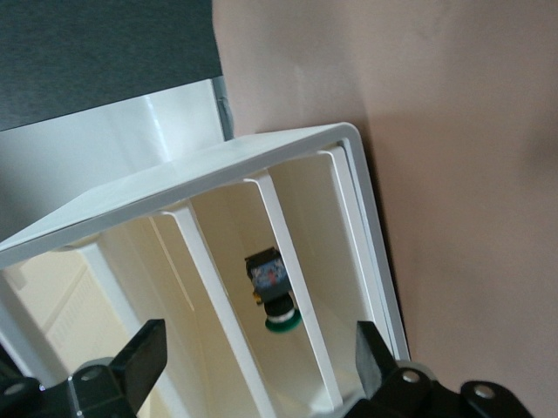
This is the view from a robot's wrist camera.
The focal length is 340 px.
TCP lateral offset to the metal bolt near <483, 391>: right 68 millimeters
